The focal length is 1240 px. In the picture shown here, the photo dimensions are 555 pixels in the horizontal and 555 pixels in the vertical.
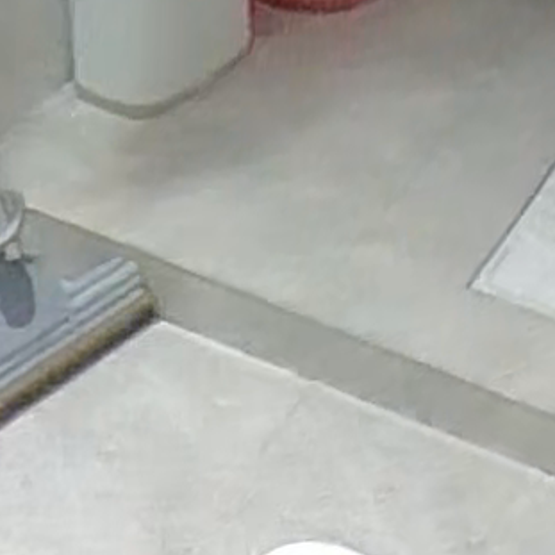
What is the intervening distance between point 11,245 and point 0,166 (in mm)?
304

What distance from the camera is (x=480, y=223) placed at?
1764mm

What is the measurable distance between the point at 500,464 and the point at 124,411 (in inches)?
19.82

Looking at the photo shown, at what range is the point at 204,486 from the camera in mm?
1605

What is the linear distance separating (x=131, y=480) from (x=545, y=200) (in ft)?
2.453

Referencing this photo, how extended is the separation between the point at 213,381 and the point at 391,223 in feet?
1.087

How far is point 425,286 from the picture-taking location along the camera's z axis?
1662 mm

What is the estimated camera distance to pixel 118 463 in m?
1.609

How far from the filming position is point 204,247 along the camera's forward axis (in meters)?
1.765

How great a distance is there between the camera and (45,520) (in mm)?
1570

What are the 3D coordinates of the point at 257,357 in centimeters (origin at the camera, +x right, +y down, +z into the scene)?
(-2.7, 11.0, 169.2)

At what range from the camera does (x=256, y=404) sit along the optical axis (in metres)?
1.644

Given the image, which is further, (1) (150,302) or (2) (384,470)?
(1) (150,302)

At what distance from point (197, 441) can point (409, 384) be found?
29.2cm

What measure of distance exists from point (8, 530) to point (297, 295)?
487mm

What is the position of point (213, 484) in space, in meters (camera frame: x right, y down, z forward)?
(-0.083, 0.268, 1.600)

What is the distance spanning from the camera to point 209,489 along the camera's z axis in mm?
1596

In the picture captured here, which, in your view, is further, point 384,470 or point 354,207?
point 354,207

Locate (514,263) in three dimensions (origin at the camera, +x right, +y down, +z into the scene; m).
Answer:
(0.331, -0.020, 1.728)

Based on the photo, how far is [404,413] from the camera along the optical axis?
5.164 ft

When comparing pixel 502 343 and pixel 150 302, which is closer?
pixel 502 343
